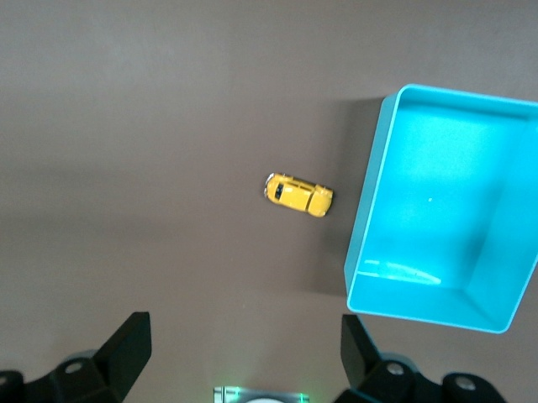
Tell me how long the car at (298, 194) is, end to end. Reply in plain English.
The overall length of the car at (298, 194) works out to 10.7 centimeters.
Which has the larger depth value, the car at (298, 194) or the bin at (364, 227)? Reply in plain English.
For the car at (298, 194) versus the bin at (364, 227), the deeper object is the car.
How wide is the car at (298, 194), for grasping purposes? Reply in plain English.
To fit around the car at (298, 194), the fingers should spread 4.5 centimeters.
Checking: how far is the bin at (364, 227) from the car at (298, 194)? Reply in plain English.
A straight line from the bin at (364, 227) to the car at (298, 194) would be 11.9 centimeters long.
